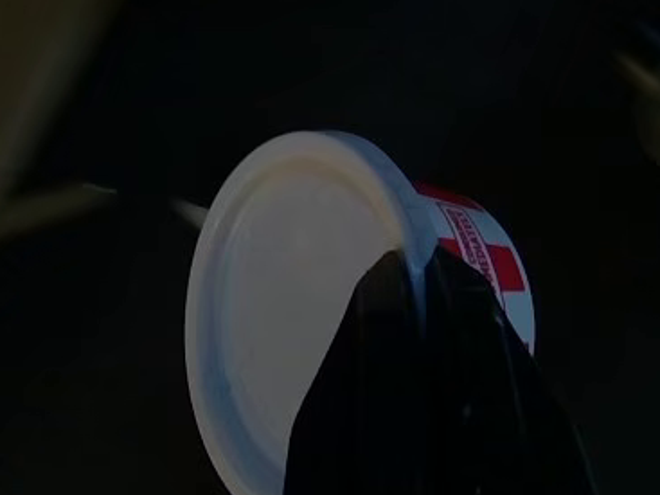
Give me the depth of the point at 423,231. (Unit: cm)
10.8 cm.
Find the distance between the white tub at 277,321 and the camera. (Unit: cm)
14.5 cm.
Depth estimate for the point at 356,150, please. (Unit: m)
0.119 m.
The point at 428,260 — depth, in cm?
10.2 cm.
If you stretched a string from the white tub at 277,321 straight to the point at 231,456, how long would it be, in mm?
26 mm.
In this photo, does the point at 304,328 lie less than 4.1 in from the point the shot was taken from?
No.
